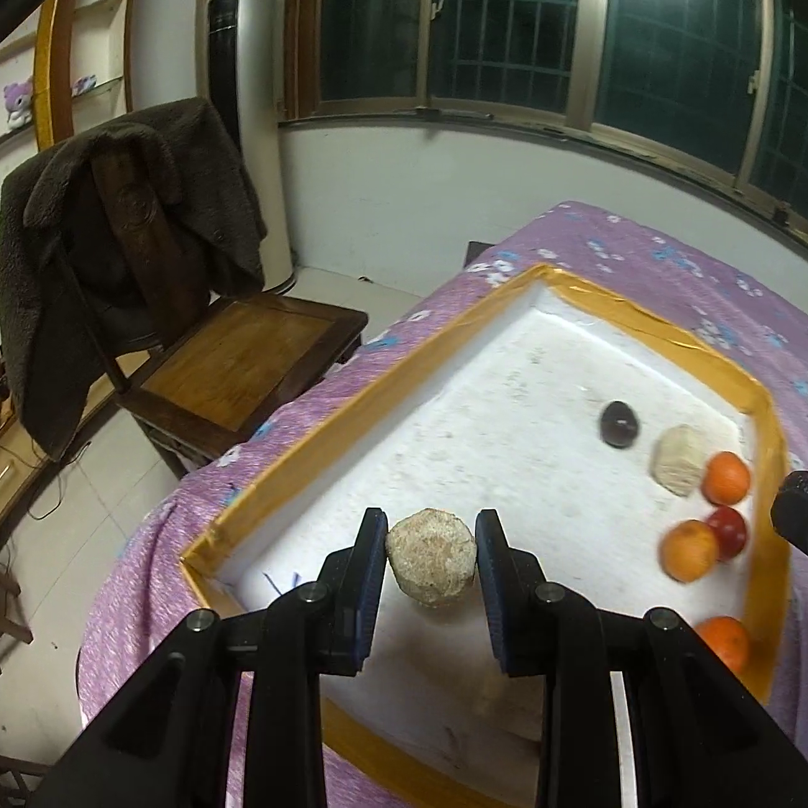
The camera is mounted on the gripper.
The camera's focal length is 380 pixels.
> Width of the rough beige round chunk at (429, 548) please.
That'd be about 2.6 cm.
> Determine whether the red tomato at (726, 523) or the rough beige round chunk at (429, 548) is closer to the camera.
The rough beige round chunk is nearer the lens.
